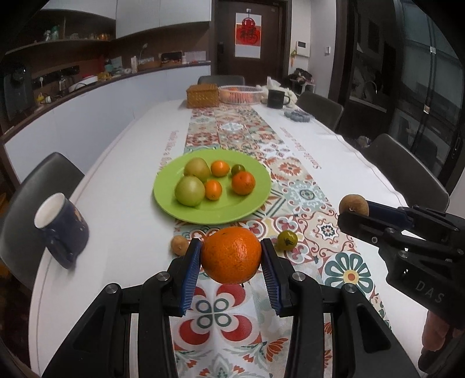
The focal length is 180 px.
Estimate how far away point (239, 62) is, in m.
1.813
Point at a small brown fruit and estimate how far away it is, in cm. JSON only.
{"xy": [179, 245], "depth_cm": 22.2}
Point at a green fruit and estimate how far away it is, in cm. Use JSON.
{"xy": [286, 241], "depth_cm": 22.7}
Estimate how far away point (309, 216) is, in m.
0.291
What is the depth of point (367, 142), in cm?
172.0
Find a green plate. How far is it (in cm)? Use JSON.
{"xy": [186, 211], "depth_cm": 27.5}
